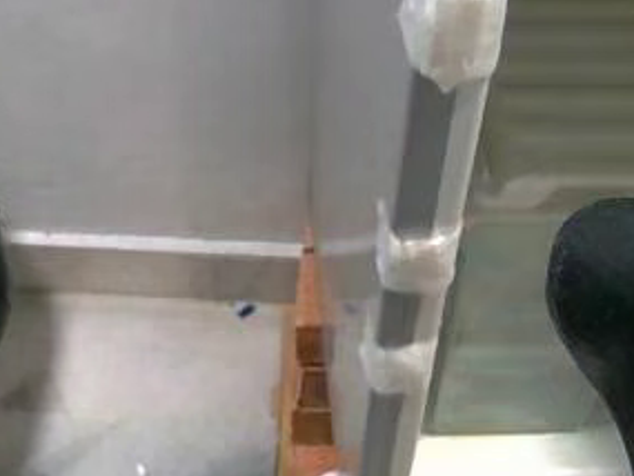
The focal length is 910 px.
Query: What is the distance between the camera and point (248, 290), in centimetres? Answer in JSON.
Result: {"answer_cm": 107.1}
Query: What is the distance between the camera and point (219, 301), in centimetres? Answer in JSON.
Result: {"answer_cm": 108.2}
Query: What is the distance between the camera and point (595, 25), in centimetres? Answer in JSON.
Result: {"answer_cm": 63.5}
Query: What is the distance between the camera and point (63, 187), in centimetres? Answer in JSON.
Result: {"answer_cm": 98.1}
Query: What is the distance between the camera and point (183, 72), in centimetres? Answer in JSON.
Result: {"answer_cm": 88.4}
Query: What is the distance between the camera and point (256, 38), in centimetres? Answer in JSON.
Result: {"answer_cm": 86.4}
